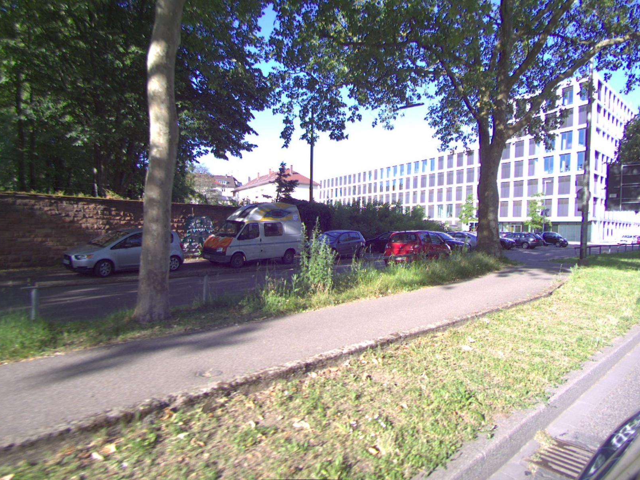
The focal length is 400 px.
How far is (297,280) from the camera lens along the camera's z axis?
7096 mm

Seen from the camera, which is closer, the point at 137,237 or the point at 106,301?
the point at 106,301

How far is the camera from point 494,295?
7809 millimetres

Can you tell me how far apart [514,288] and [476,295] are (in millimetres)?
1345

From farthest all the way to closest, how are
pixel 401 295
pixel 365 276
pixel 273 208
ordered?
pixel 273 208
pixel 365 276
pixel 401 295

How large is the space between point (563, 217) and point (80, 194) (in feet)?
227

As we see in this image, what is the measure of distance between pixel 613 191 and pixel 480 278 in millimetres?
12466

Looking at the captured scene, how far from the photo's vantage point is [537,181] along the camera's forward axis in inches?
2709

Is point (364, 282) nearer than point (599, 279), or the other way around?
point (364, 282)

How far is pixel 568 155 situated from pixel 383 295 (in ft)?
227

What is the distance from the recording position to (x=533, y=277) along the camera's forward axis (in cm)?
1071

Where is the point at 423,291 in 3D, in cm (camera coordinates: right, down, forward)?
(213, 103, 834)

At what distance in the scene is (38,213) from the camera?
13.5 m

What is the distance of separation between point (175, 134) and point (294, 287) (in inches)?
132

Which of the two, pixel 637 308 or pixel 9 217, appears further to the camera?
pixel 9 217

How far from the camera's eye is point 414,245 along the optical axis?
1500 cm

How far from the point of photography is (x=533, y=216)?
69.1 m

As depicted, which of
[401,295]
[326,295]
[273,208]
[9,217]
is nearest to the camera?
[326,295]

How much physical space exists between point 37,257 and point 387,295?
12.6 m

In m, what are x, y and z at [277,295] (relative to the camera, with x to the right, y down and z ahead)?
(-0.75, 0.94, 6.97)

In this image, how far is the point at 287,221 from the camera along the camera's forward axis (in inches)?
700

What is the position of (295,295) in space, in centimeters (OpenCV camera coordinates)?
(-44, 95, 705)

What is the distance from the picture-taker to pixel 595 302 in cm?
738
